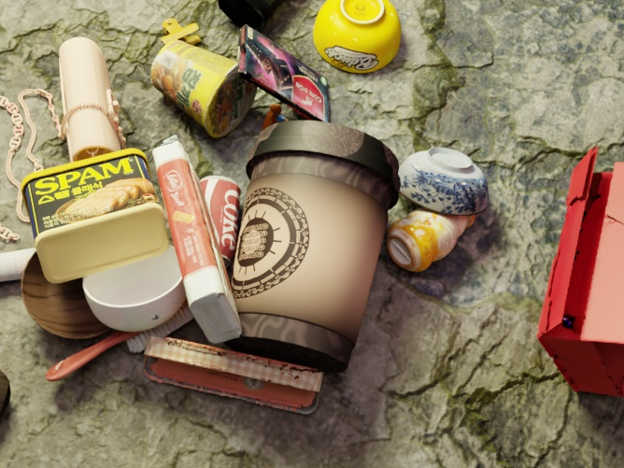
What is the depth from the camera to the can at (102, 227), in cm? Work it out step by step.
Edges: (34, 242), (162, 206)
True size parallel to the image plane: about 13.9 cm
Apparent size = sqrt((162 - 34)^2 + (242 - 206)^2) = 133 px
Focal length: about 860 px
Depth = focal length * true size / apparent size = 860 * 13.9 / 133 = 89.9 cm
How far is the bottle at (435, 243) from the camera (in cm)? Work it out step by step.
Edges: (398, 265), (474, 215)
True size parallel to the image plane: about 10.4 cm
Apparent size = sqrt((474 - 398)^2 + (265 - 215)^2) = 91 px
Depth = focal length * true size / apparent size = 860 * 10.4 / 91 = 98.3 cm
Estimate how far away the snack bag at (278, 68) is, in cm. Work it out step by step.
Edges: (239, 46), (330, 107)
True size parallel to the image plane: about 13.3 cm
Apparent size = sqrt((330 - 239)^2 + (107 - 46)^2) = 110 px
Depth = focal length * true size / apparent size = 860 * 13.3 / 110 = 104.0 cm
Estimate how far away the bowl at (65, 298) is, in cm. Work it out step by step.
Edges: (21, 279), (109, 330)
True size parallel to the image plane: about 11.0 cm
Apparent size = sqrt((109 - 21)^2 + (330 - 279)^2) = 102 px
Depth = focal length * true size / apparent size = 860 * 11.0 / 102 = 92.7 cm
